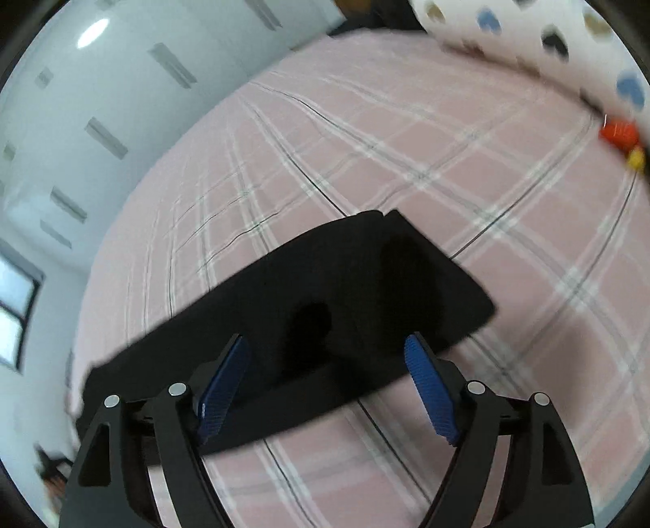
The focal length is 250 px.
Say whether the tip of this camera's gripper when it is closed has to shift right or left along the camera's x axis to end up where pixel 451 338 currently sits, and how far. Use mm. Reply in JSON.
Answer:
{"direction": "right", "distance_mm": 74}

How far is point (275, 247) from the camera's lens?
0.772ft

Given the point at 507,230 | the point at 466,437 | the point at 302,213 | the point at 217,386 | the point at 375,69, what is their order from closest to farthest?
1. the point at 466,437
2. the point at 217,386
3. the point at 507,230
4. the point at 302,213
5. the point at 375,69

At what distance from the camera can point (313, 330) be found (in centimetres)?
17.7

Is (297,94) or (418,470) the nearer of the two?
(418,470)

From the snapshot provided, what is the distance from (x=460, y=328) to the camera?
0.440ft

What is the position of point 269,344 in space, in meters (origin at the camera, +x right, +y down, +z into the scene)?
(-0.045, 0.056, 0.188)

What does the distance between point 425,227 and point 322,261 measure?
0.283 ft

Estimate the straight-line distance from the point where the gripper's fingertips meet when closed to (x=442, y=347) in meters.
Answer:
0.069

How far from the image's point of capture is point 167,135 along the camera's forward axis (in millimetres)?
1441

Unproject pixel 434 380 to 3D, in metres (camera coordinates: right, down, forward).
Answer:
(0.040, 0.040, 0.081)

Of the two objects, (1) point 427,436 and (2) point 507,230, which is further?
(2) point 507,230

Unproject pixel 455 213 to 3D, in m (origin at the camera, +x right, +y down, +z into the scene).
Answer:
(0.101, -0.048, 0.174)

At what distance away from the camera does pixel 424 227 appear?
0.182m

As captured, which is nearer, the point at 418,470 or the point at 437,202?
the point at 418,470

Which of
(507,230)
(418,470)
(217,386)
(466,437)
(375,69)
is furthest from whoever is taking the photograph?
(375,69)

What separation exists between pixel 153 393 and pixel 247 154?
1.292 feet

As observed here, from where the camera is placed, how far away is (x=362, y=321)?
0.164 metres

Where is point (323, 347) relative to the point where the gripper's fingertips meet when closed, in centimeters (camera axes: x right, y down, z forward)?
(-0.3, 1.5, 3.8)

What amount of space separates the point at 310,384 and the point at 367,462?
0.220 feet

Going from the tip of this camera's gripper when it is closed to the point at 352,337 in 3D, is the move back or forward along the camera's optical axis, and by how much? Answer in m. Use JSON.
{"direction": "forward", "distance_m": 0.033}

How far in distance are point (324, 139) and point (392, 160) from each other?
4.59 inches

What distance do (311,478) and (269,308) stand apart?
14.0 cm

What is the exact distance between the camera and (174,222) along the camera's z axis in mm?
399

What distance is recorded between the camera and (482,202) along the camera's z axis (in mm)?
164

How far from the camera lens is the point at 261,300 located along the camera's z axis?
212 millimetres

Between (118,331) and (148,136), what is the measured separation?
1846 mm
